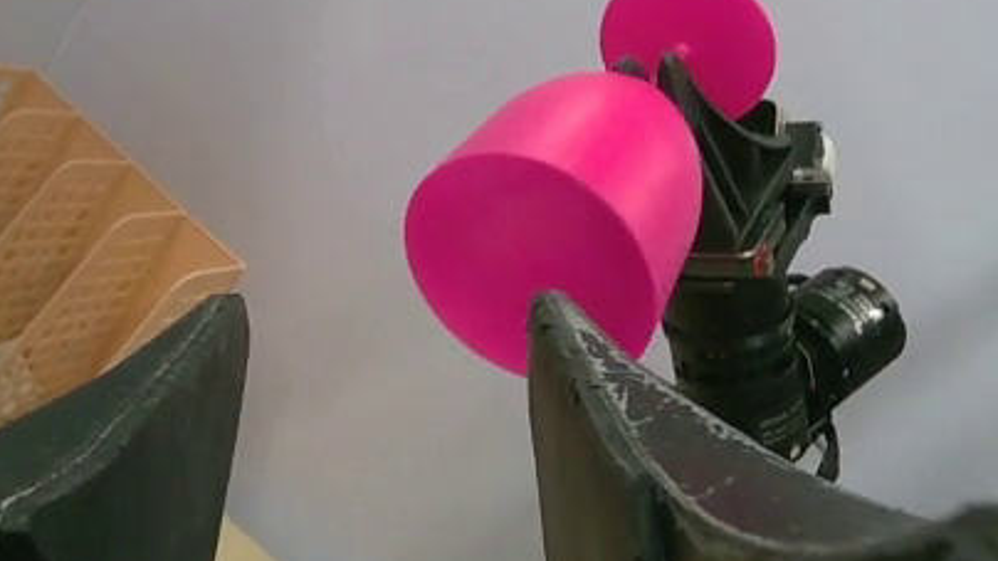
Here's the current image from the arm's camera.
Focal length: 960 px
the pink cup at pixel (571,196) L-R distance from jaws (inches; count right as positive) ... 1.8
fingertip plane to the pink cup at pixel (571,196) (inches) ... 3.3
